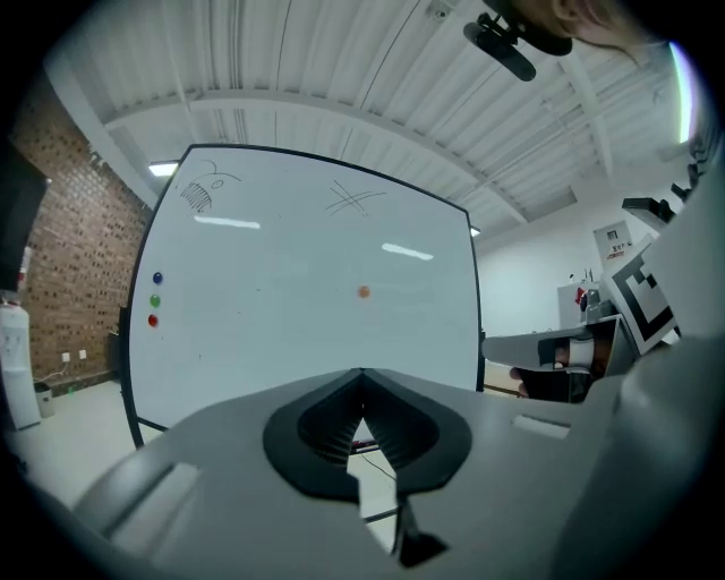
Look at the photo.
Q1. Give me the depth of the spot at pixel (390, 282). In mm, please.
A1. 510 mm, roughly.

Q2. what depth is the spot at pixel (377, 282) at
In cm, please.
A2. About 49 cm.

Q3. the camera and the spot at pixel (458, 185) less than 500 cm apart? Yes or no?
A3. yes

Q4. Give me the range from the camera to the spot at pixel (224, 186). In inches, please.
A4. Roughly 15 in.

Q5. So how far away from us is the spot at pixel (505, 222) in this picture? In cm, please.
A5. 259 cm or so.

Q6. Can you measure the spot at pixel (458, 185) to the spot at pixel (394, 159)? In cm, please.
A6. Close to 101 cm.

